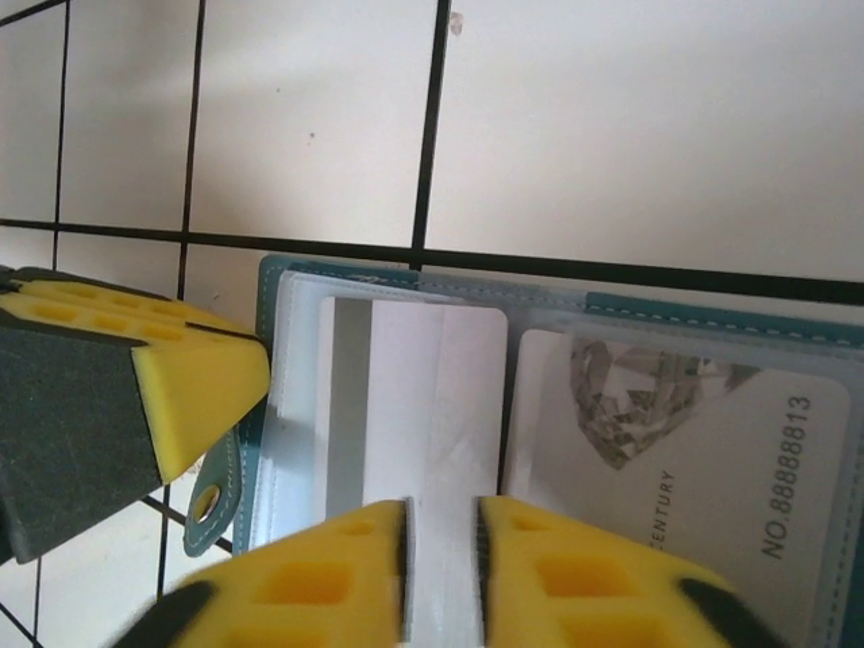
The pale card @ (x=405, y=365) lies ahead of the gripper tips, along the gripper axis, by 0.039 m.
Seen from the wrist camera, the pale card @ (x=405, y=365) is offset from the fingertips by 0.008 m left.
